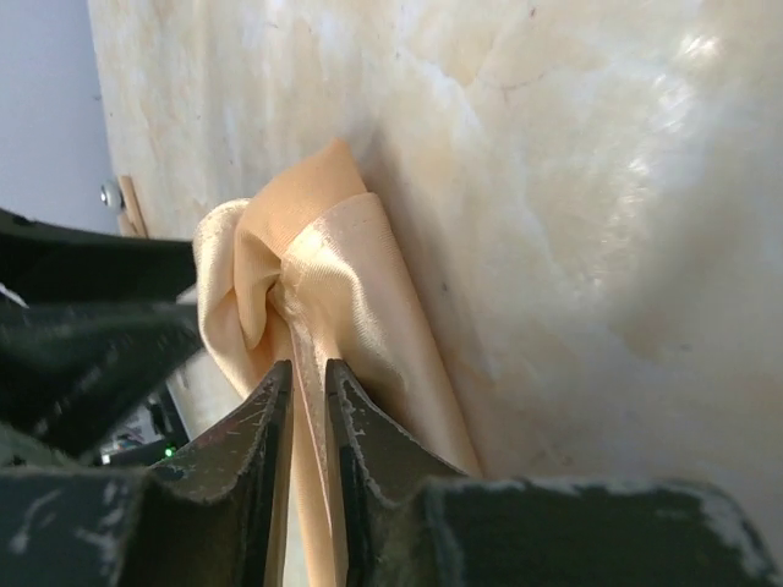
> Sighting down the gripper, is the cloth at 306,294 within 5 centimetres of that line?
yes
